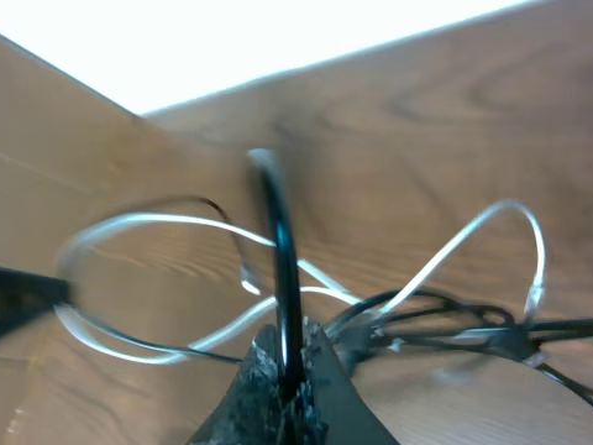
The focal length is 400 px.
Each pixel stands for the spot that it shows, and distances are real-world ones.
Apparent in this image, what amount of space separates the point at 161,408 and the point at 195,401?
0.240 feet

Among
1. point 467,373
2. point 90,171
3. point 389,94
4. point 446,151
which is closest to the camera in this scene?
point 467,373

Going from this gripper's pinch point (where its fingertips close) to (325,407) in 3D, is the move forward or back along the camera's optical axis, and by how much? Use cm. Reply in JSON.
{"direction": "back", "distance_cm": 3.0}

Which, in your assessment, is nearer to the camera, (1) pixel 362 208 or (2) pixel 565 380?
(2) pixel 565 380

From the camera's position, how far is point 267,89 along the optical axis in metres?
0.658

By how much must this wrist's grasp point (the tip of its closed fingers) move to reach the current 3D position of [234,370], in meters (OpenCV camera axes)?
(-0.074, 0.149, 0.400)

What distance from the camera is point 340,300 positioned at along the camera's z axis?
43.6 centimetres

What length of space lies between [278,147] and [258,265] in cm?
17.8

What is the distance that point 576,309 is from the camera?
0.308 meters

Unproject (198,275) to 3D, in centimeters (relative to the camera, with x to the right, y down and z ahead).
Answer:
(-14.9, 8.0, 60.4)

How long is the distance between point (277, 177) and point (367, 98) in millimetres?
161

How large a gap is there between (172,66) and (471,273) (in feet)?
2.025

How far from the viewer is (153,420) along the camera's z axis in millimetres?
552

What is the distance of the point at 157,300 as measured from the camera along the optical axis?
64.4 centimetres

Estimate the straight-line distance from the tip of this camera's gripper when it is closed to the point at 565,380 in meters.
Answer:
0.296

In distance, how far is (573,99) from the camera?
14.26 inches

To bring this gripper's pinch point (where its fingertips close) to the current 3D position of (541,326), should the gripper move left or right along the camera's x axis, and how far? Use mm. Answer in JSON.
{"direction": "right", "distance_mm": 195}

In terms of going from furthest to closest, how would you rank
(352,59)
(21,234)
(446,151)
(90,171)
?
(90,171), (21,234), (352,59), (446,151)

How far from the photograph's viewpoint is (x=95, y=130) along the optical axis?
3.013ft

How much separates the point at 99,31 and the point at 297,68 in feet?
1.173

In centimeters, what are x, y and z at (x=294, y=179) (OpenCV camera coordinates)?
(-0.3, -5.8, 54.4)

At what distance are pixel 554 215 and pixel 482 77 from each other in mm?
171

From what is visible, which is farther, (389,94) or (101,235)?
(101,235)

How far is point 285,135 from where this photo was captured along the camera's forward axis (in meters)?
0.588

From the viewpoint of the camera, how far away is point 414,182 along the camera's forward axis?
0.431m

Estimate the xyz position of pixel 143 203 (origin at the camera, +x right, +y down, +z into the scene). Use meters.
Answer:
(-0.305, -0.038, 0.788)
